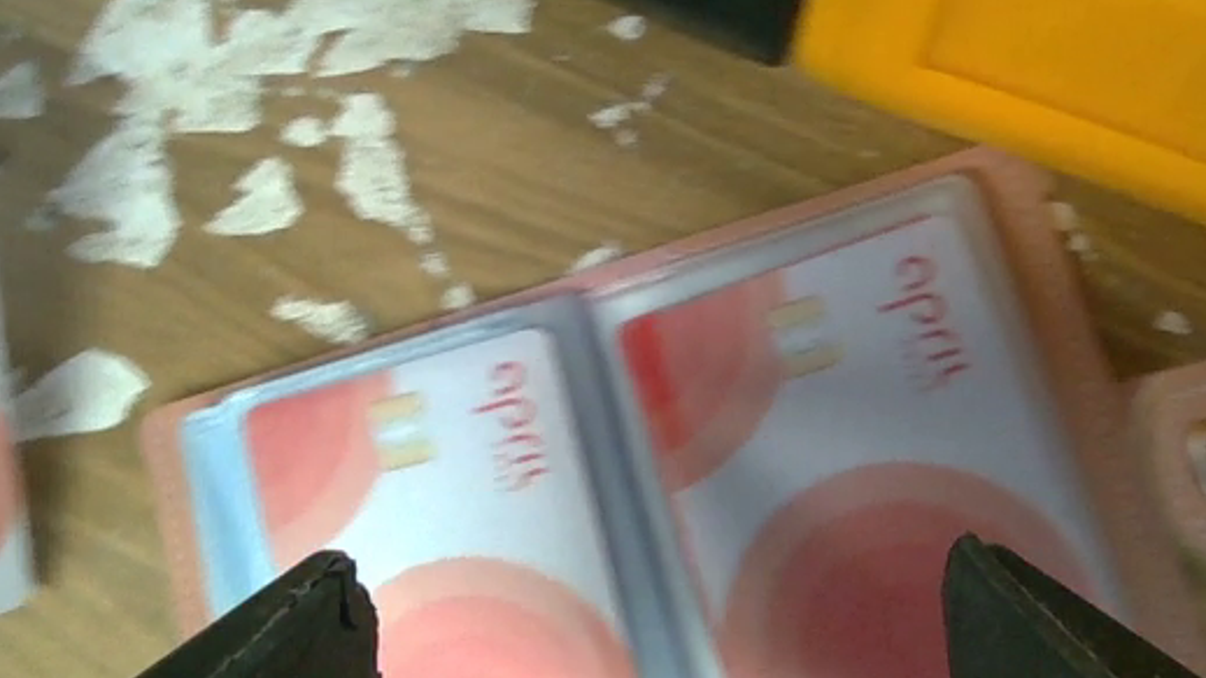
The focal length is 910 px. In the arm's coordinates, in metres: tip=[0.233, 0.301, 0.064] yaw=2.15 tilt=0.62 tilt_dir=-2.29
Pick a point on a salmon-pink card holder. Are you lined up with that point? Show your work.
Salmon-pink card holder: pixel (648, 502)
Where the gripper would land, going straight down: (720, 541)
Error right in the image ≈ -0.011 m
Error up in the image ≈ 0.006 m
Image right, in the arm's axes = (cos(yaw), sin(yaw)) = (cos(2.15), sin(2.15)) = (-0.547, 0.837)
Image up, in the arm's axes = (-sin(yaw), cos(yaw)) = (-0.837, -0.547)
Move = error right × image right + error up × image up = -0.011 × (-0.547, 0.837) + 0.006 × (-0.837, -0.547) = (0.001, -0.012) m
Goal = tip + move = (0.233, 0.301) + (0.001, -0.012) = (0.234, 0.289) m
Distance to move = √(0.001² + (-0.012)²) = 0.012 m
Lined up (within 0.02 m)? 0.012 < 0.02, so yes
